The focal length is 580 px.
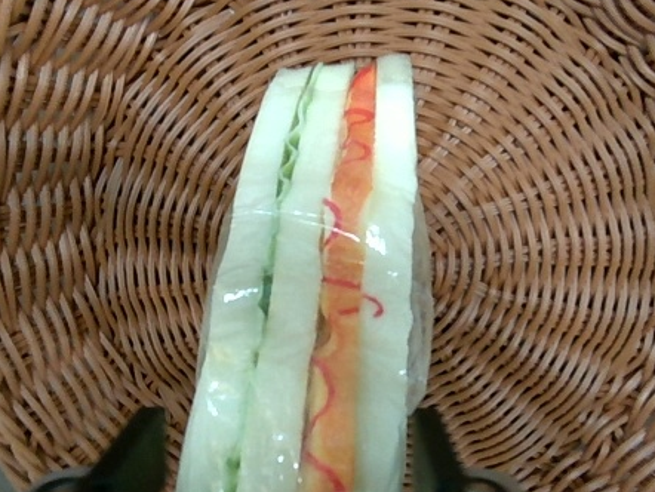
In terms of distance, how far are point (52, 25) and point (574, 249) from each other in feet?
0.639

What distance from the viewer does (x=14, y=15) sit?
0.565ft

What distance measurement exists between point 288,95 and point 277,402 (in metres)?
0.096

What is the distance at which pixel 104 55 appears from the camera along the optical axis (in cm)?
19.9

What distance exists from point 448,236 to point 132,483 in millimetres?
138

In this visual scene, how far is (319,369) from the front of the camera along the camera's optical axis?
13.4 cm

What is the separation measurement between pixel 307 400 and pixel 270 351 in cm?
1.5

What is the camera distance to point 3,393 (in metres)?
0.204

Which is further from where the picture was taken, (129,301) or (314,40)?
(129,301)

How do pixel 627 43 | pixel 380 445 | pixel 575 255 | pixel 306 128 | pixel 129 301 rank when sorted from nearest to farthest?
pixel 380 445, pixel 306 128, pixel 627 43, pixel 575 255, pixel 129 301

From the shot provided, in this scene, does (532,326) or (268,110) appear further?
(532,326)

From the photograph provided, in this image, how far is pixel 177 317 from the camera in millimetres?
232

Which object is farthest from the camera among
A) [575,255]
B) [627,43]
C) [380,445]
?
[575,255]

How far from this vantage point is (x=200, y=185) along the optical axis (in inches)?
8.78

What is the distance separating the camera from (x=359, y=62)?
0.209 m

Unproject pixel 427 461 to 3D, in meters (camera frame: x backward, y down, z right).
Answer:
(-0.127, 0.048, 0.022)

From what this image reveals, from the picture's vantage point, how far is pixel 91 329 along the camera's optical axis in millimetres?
231

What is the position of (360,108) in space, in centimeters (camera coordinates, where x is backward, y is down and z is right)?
(-17.1, -4.1, 1.0)

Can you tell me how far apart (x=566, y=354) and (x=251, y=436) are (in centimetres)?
14.3

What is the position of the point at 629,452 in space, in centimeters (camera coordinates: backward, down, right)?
(-21.0, 7.7, 11.2)

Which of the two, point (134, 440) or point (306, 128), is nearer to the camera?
point (134, 440)

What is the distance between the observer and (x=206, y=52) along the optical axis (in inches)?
8.29

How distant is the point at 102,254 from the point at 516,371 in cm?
17.0
